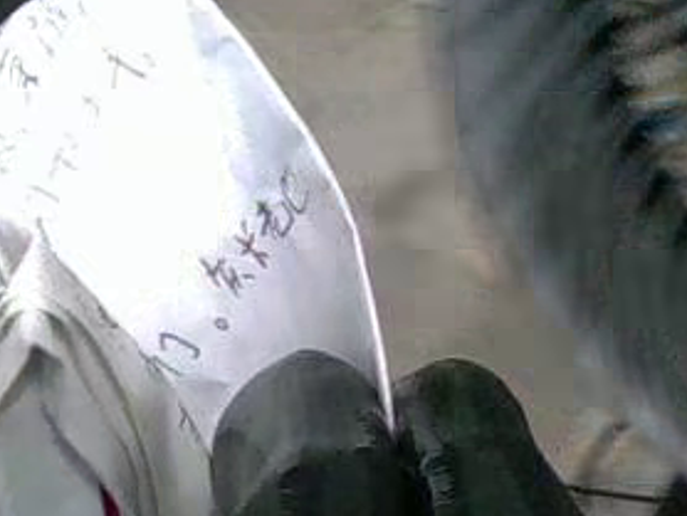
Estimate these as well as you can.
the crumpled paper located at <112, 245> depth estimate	4.8 in
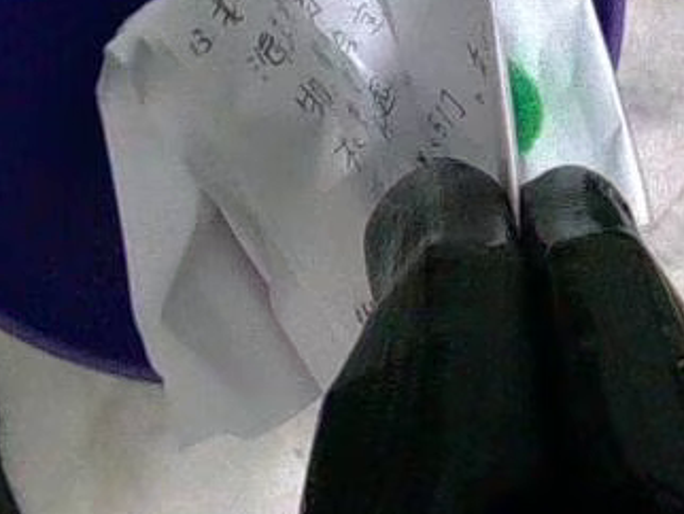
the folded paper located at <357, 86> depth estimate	5.5 in
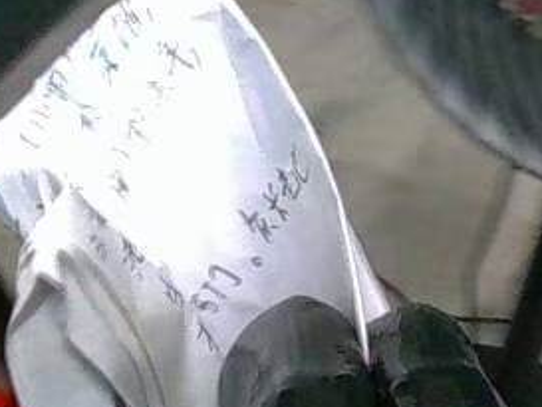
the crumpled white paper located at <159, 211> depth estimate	4.9 in
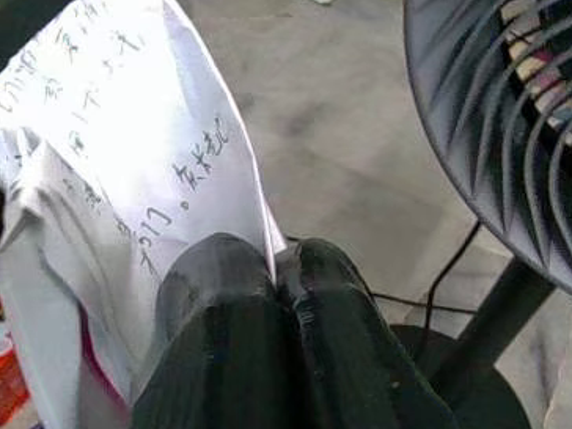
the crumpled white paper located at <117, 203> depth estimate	4.8 in
